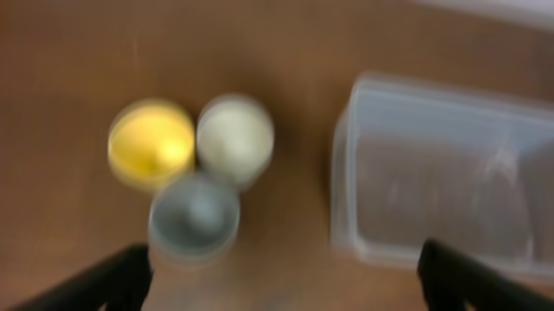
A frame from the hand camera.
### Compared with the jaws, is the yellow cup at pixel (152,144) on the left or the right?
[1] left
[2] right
1

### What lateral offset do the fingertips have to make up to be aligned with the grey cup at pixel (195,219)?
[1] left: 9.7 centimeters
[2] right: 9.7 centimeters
1

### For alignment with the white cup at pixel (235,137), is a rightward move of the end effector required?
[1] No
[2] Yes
1

